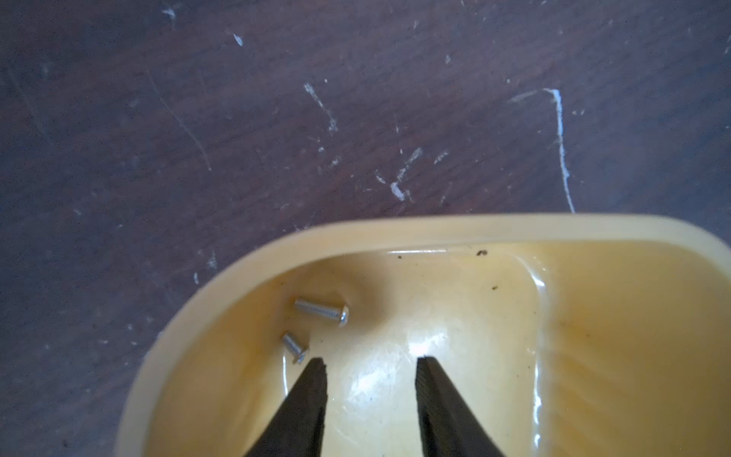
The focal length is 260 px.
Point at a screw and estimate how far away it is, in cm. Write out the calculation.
Location: (336, 313)
Opposite edges: (299, 309), (348, 316)
Span in pixels = √((348 − 299)² + (316 − 309)²) = 49 px
Real span ≈ 2.2 cm
Depth = focal length × real span / span in pixels = 260 × 2.2 / 49 = 11.7 cm
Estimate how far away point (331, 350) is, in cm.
11.9
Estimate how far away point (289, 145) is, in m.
0.110
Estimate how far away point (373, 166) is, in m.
0.116
